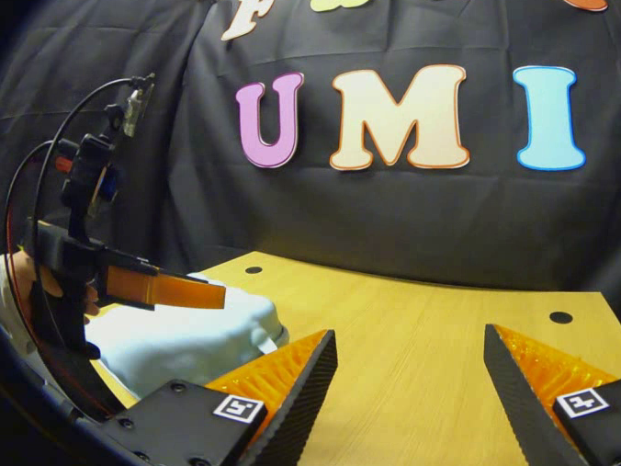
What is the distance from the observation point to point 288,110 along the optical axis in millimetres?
803

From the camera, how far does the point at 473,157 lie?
598mm

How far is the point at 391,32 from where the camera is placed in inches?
24.63

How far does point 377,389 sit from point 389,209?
507 mm

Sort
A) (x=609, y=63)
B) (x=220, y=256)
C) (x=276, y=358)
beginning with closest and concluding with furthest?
(x=276, y=358)
(x=609, y=63)
(x=220, y=256)

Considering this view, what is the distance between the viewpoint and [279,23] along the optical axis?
0.79 m

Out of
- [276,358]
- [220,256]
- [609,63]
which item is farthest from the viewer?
[220,256]

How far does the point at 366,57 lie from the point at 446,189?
481 millimetres

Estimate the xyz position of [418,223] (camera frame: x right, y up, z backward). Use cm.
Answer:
(27.4, 2.5, -71.3)

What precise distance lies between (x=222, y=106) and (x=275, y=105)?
0.850 feet

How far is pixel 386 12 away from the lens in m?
0.61

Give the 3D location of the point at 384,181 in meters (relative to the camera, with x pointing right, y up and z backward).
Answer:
(0.188, 0.151, -0.731)

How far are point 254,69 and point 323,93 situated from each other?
31.5 cm

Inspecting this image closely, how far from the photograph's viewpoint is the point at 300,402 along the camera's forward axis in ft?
0.33

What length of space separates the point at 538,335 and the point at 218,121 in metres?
1.19

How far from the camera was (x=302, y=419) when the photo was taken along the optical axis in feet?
0.32

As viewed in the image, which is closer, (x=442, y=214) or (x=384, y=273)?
(x=442, y=214)

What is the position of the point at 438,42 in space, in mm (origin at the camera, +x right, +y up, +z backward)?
(292, 573, -569)

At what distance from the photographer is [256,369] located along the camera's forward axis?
0.394 ft

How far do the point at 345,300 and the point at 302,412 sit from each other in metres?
0.62

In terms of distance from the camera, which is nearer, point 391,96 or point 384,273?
point 391,96

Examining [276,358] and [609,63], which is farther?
[609,63]

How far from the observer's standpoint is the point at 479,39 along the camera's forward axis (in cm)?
51.0
